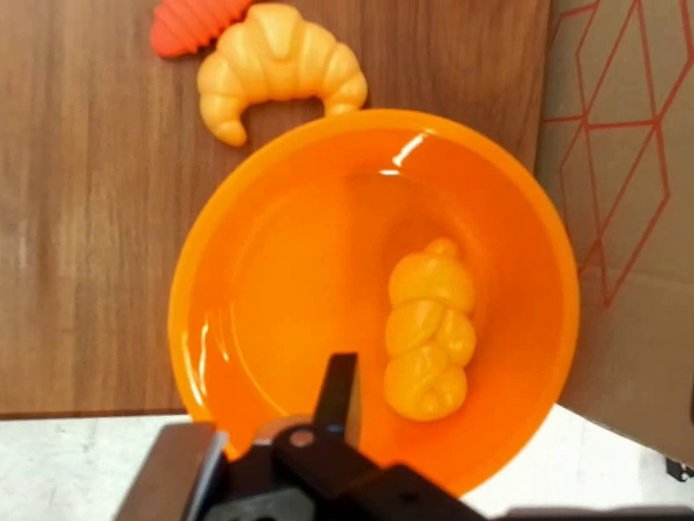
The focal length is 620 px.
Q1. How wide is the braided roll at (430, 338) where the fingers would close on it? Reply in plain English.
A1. Width-wise, the braided roll at (430, 338) comes in at 0.038 meters.

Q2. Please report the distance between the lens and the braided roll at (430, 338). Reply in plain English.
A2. Relative to the camera, the braided roll at (430, 338) sits at a depth of 0.262 meters.

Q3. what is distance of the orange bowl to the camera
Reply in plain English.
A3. The photo places the orange bowl at a depth of 0.270 meters.

